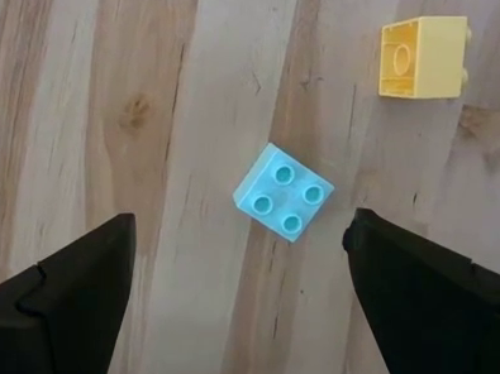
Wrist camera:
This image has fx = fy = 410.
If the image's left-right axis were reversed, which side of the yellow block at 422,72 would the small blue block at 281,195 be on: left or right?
right
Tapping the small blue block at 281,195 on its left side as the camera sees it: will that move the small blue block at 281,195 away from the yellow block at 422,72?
no
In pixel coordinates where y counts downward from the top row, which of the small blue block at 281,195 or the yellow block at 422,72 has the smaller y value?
the yellow block
